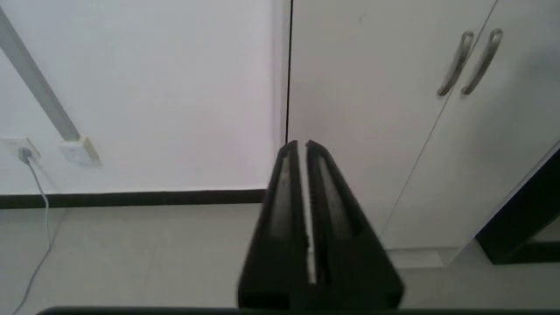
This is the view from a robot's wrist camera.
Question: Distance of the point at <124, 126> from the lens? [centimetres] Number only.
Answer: 61.3

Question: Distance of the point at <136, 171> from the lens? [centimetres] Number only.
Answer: 70.2

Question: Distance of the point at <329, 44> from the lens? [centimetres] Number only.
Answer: 28.9

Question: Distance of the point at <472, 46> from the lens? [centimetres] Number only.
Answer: 30.5

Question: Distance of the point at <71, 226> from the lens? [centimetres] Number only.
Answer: 74.3

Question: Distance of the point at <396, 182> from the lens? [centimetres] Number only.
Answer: 45.5

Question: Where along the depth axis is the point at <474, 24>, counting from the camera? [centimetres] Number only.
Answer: 28.8

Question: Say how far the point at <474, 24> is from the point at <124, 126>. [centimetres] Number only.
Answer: 62.6

